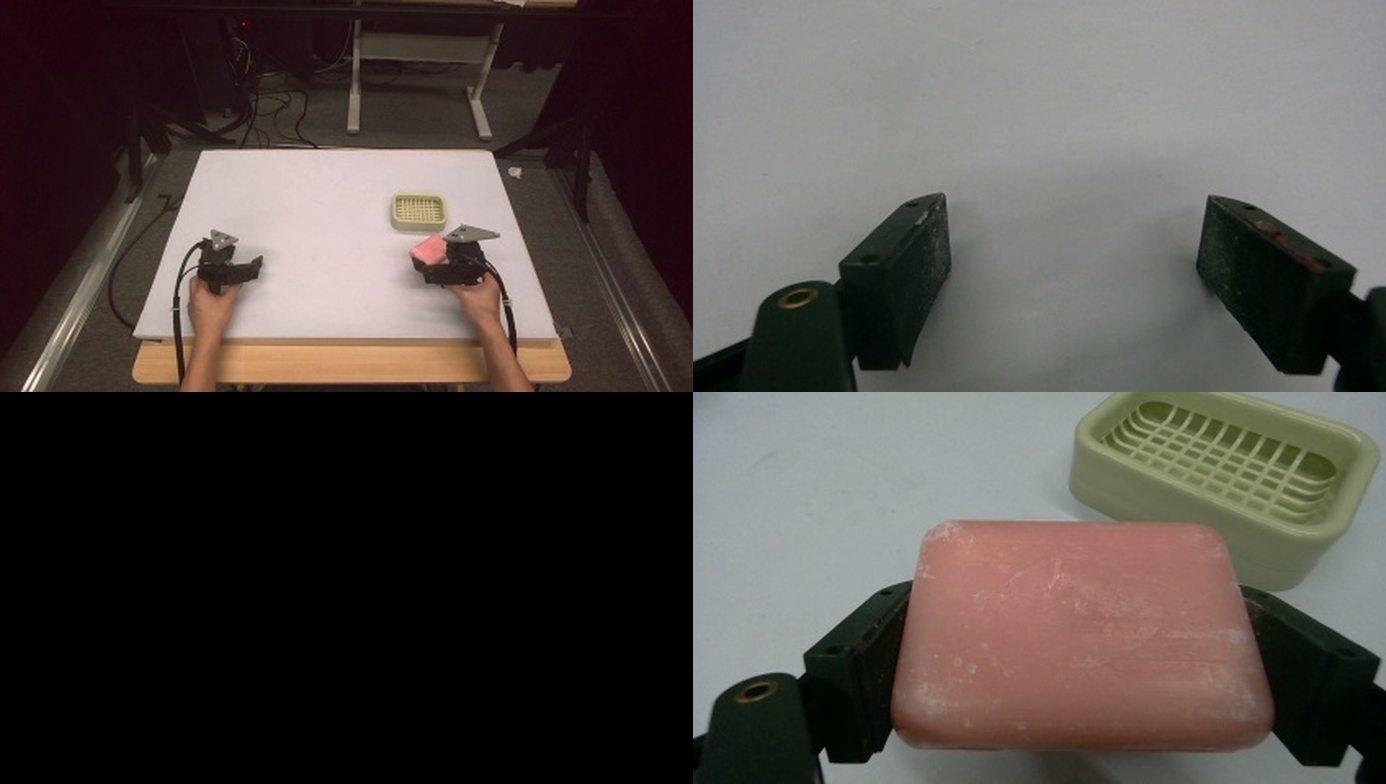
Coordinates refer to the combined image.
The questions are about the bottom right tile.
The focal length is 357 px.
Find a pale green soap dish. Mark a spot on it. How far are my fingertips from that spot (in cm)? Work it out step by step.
Where the fingertips would meet: at (1067, 608), depth ≈ 11.2 cm
Pale green soap dish: at (1233, 469), depth ≈ 17.8 cm
Forward = object depth − fingertip depth = 17.8 − 11.2 = 6.6 cm
Right of the fingertips ≈ 8.9 cm
Down from the fingertips ≈ -6.6 cm
Straight-line distance = √(forward² + right² + down²) = √(6.6² + 8.9² + (-6.6)²) = 12.9 cm
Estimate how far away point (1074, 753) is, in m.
0.122
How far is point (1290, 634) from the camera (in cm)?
7.1
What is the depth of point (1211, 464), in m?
0.184
